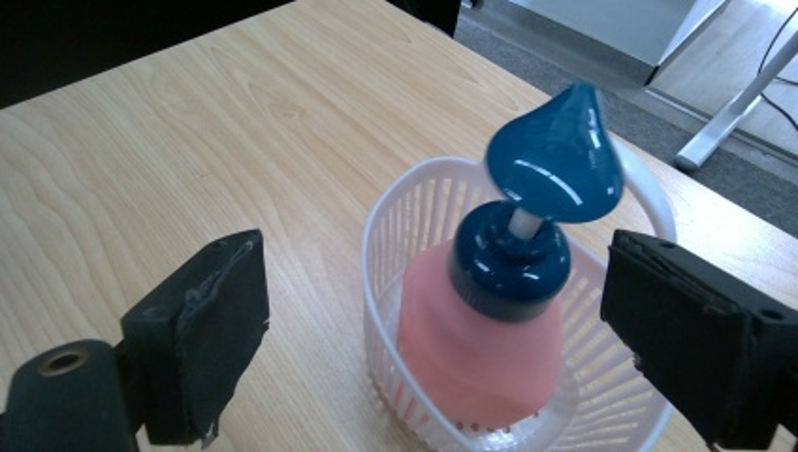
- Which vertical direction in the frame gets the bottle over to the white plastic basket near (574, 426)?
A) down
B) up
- A
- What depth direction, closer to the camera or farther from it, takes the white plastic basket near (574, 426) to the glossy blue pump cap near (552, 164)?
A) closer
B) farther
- A
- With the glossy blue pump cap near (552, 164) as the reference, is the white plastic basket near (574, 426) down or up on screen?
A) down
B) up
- A
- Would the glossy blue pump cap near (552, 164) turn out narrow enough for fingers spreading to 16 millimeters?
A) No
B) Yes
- A
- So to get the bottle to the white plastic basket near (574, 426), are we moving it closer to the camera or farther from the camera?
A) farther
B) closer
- A
